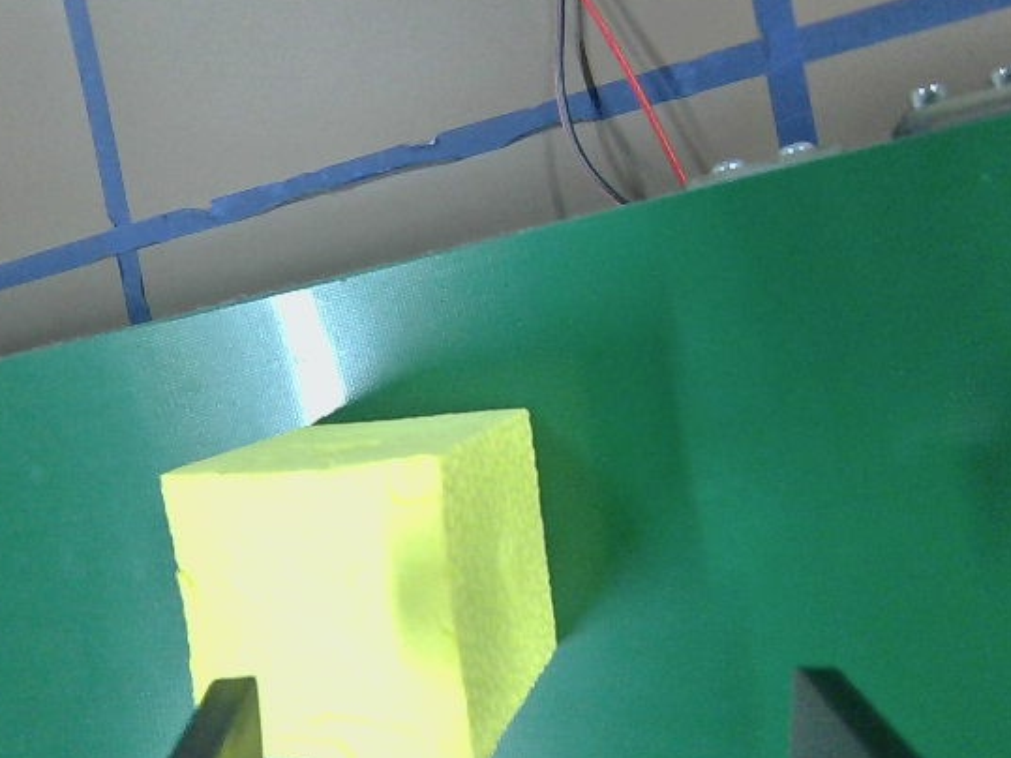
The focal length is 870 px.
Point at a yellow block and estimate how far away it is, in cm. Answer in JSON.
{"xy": [362, 565], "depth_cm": 16.4}
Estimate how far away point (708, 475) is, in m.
0.193
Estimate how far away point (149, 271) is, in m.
0.326
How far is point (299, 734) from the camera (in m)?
0.174
